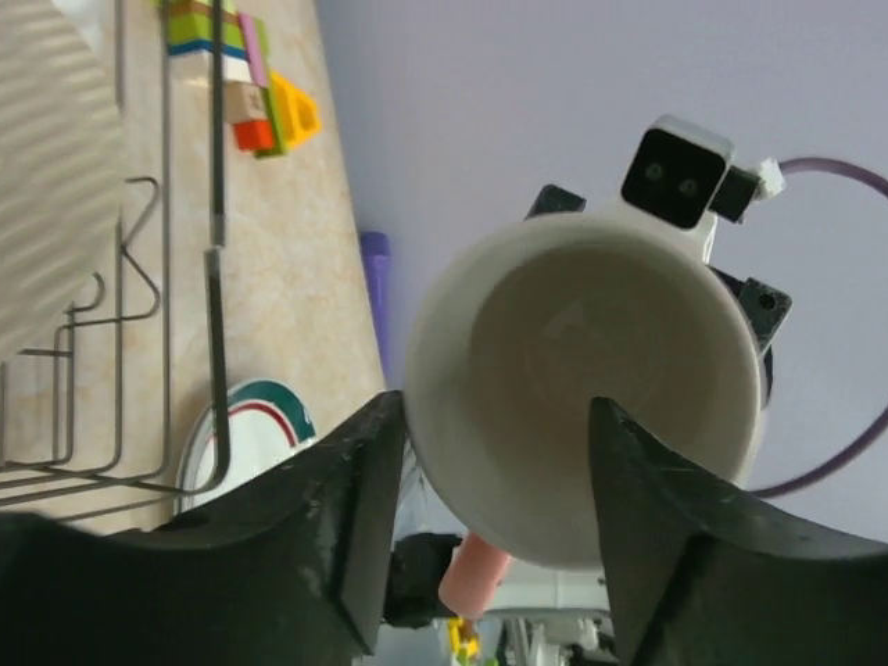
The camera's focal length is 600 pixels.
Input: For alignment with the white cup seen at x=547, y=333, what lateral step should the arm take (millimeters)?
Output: right: 15 millimeters
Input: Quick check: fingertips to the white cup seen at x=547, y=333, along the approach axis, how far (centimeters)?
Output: around 2.7 centimeters
